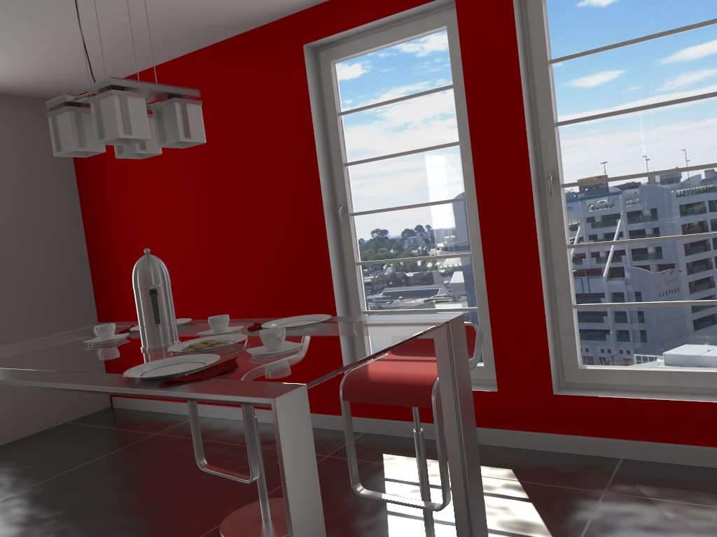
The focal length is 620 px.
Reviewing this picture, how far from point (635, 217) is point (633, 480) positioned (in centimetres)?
122

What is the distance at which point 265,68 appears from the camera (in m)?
3.94

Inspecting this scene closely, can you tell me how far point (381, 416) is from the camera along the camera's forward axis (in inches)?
149

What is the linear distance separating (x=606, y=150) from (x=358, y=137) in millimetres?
1443

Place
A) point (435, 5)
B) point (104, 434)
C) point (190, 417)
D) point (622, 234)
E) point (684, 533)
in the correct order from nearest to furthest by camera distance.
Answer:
point (684, 533) → point (190, 417) → point (622, 234) → point (435, 5) → point (104, 434)

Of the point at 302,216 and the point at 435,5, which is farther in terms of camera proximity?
the point at 302,216

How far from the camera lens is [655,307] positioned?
298 centimetres

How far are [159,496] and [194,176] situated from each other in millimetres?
2182

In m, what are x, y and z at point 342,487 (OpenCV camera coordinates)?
(-0.08, 1.09, 3.08)

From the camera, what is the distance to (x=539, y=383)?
321 centimetres

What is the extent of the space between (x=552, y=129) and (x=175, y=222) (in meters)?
2.77

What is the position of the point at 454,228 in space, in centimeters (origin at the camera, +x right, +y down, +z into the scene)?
(54, -22, 350)

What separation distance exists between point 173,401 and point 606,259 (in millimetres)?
3383

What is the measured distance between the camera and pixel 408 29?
11.4 feet

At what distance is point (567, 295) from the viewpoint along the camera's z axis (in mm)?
3183

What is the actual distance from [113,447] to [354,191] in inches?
93.0

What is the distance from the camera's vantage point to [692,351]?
2915 millimetres

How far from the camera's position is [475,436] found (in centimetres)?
174

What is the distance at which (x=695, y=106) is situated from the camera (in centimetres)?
278

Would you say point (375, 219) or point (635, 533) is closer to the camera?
point (635, 533)

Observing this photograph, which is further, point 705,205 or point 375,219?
point 375,219

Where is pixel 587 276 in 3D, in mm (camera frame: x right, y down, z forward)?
(1154, 41, 3134)

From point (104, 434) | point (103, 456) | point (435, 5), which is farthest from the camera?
point (104, 434)
